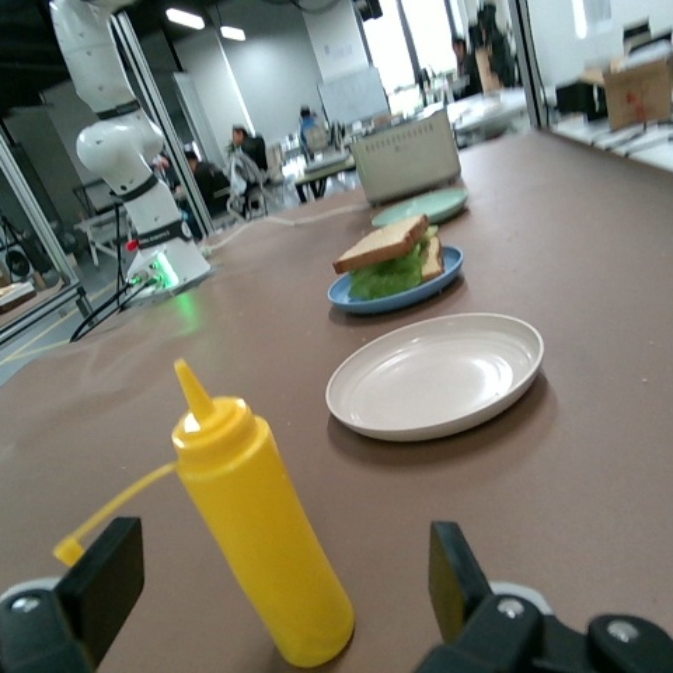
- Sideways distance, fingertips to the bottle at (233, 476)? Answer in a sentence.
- In the left-right direction, the bottle at (233, 476) is displaced from the claw by 29 mm left.
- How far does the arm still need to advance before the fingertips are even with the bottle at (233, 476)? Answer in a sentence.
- Along where the gripper points, the separation between its tips and the bottle at (233, 476) is 72 mm.
